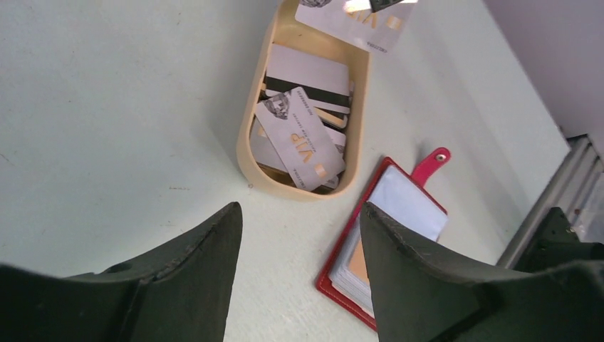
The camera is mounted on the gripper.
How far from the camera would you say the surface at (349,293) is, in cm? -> 26.7 cm.
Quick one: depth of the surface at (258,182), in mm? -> 242 mm.
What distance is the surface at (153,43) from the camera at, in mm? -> 256 mm.
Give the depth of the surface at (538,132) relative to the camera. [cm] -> 49.3 cm.
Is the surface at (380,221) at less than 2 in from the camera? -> No.
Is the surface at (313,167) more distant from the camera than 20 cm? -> Yes.
